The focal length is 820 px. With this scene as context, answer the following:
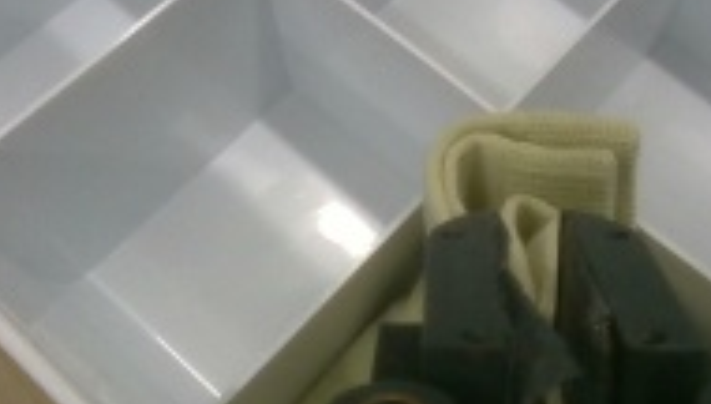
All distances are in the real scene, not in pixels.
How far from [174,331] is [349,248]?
44 mm

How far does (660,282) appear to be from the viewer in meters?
0.082

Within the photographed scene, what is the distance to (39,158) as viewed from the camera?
169mm

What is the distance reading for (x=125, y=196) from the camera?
7.62 inches

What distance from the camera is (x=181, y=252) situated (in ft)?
0.650

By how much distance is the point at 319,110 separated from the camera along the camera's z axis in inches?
8.14

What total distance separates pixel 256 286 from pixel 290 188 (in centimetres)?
2.6

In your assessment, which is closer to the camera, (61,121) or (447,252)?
(447,252)

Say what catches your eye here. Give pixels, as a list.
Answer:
- folded pale yellow cloth [540, 170]

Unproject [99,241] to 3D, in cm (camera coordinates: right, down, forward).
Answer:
(-5.8, 0.9, 19.5)

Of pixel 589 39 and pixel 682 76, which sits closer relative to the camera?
pixel 589 39

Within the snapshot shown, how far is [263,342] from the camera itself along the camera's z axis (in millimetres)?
188

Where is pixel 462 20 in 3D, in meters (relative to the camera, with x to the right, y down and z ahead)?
(0.029, -0.048, 0.217)

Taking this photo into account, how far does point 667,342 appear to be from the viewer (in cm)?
7.2

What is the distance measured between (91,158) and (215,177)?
1.32 inches

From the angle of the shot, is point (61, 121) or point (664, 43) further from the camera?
point (664, 43)

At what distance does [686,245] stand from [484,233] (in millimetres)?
116

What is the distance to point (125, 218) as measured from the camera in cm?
19.7
